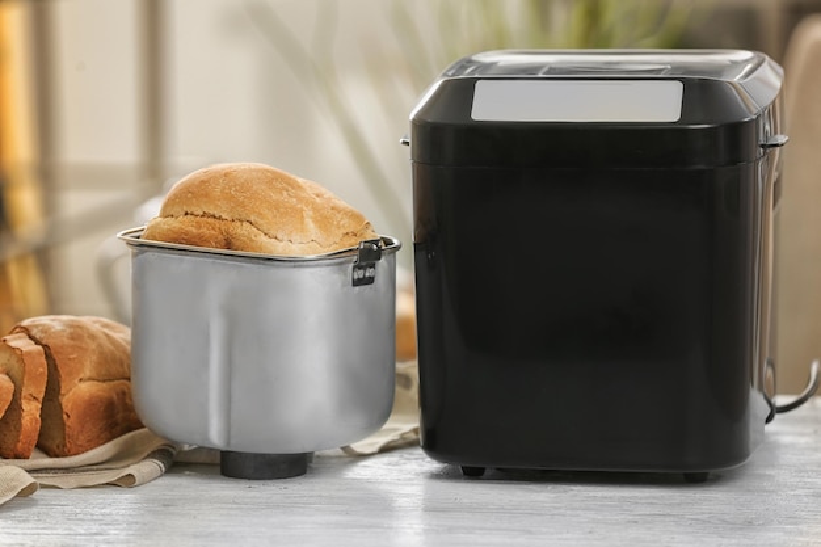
The width across the black plastic housing works out to 0.27 m.
Side to side, the width of the stainless steel bread pan is about 0.19 m.
